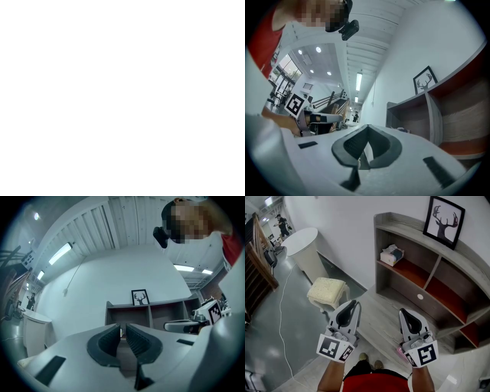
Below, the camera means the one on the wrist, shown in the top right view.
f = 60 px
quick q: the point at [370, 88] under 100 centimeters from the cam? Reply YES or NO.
NO
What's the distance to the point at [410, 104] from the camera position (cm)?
28.4
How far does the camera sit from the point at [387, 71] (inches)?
39.1
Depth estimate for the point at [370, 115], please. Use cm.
152.9
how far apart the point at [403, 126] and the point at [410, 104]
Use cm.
20.2
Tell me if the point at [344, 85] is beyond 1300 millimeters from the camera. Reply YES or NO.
YES
